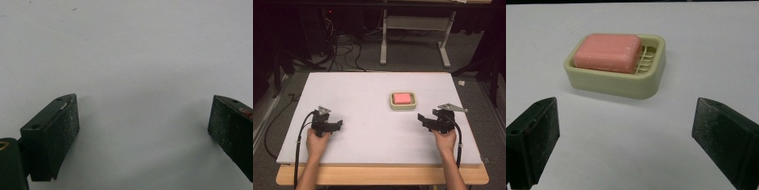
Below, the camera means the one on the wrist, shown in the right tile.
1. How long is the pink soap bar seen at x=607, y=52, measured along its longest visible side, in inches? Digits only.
3.0
